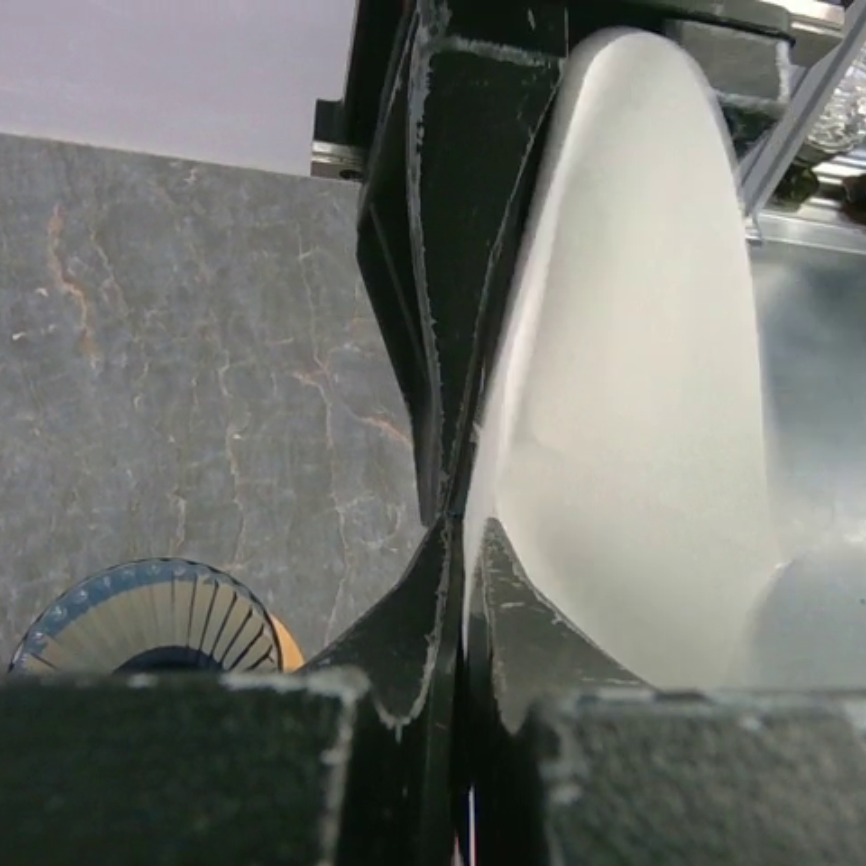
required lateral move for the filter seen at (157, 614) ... Left
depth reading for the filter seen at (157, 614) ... 334 millimeters
